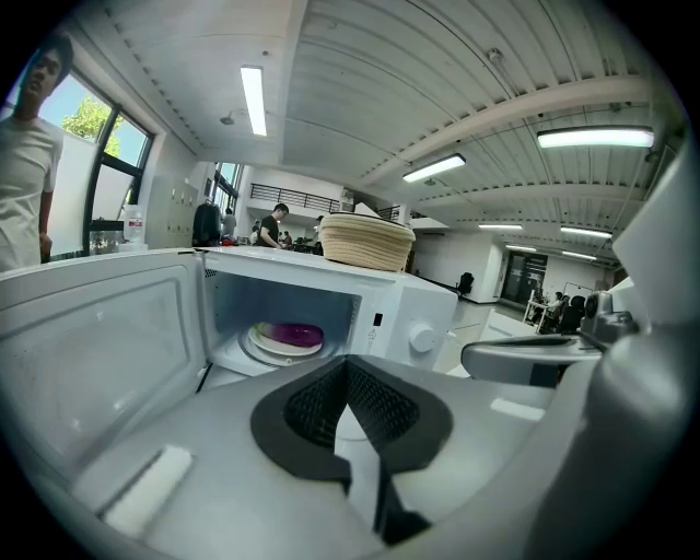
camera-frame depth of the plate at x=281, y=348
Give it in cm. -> 32.9
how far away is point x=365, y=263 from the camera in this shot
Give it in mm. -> 320
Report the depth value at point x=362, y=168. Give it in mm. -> 3203
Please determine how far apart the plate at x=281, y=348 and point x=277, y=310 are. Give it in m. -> 0.206
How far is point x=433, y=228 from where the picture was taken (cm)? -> 550.2
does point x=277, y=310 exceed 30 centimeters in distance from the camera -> yep
